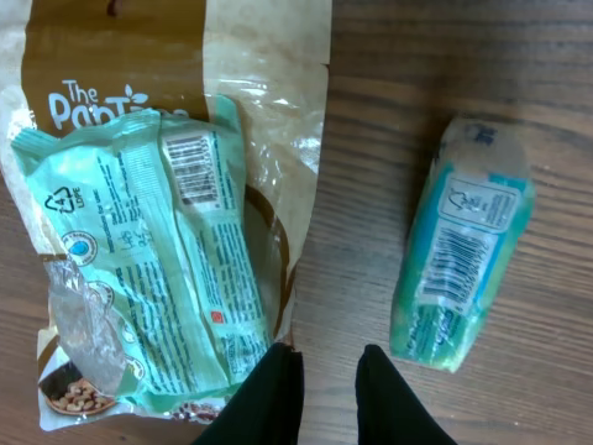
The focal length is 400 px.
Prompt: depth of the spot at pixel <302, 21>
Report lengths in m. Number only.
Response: 0.140

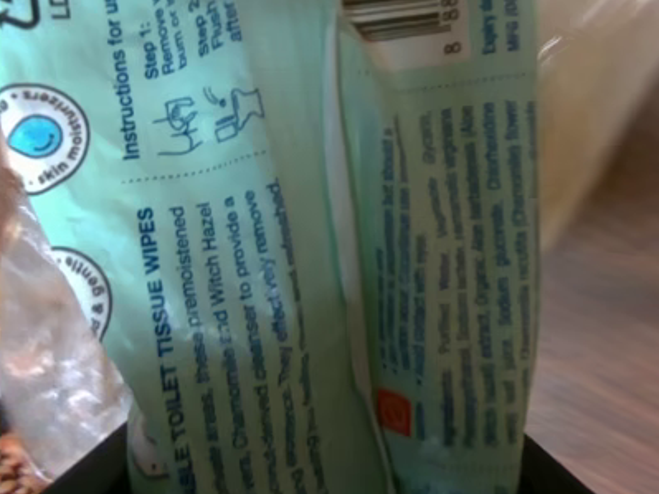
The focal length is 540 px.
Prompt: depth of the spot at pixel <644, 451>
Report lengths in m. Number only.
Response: 0.132

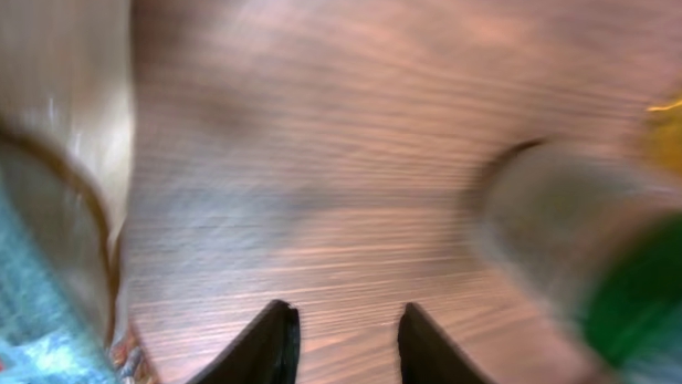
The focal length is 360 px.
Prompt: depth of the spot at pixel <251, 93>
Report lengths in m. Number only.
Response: 0.110

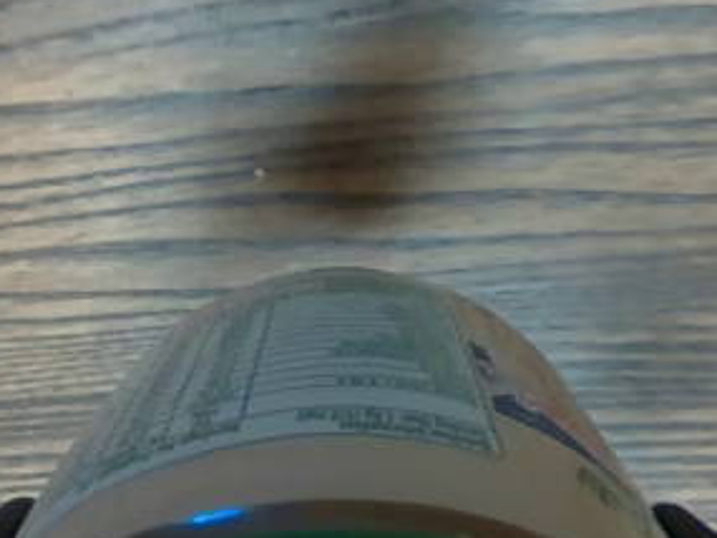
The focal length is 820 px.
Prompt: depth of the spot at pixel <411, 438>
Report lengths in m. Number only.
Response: 0.070

